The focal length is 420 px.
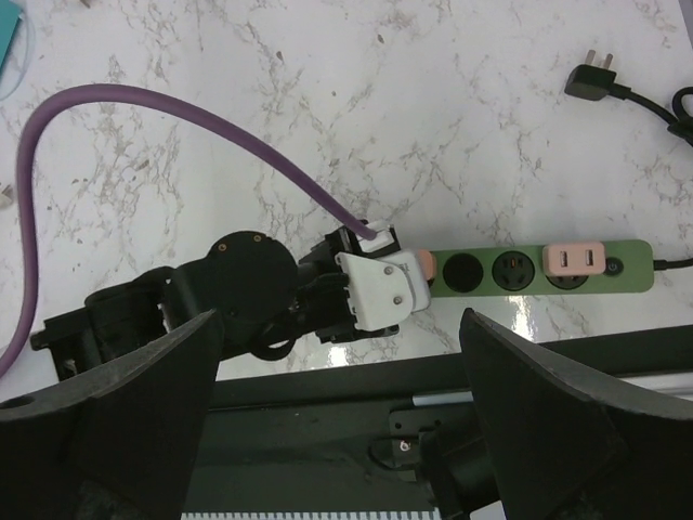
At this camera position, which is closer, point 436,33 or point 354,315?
point 354,315

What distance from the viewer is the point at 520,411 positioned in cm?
9.8

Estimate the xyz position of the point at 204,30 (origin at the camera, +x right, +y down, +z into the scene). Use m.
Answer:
(-0.189, -0.310, 0.566)

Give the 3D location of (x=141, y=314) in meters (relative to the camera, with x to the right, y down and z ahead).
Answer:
(-0.134, 0.035, 0.277)

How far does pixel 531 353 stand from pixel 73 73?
774 mm

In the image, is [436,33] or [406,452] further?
[436,33]

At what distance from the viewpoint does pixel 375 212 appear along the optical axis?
0.467m

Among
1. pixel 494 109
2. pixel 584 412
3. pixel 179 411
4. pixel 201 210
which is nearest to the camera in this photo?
pixel 584 412

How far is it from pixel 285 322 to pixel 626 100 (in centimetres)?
37.7

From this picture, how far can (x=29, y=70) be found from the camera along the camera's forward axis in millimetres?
673

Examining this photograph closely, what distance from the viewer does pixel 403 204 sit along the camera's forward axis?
0.457 meters

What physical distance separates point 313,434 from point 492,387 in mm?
390

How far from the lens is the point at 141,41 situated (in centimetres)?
60.1

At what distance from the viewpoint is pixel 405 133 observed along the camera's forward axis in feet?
1.519

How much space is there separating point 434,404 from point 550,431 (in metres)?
0.360

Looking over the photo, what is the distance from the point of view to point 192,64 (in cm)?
56.7

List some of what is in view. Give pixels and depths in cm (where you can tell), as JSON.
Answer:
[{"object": "green socket strip", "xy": [631, 267], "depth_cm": 35.3}, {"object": "cable", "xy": [590, 81]}]

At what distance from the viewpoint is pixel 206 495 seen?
500 mm
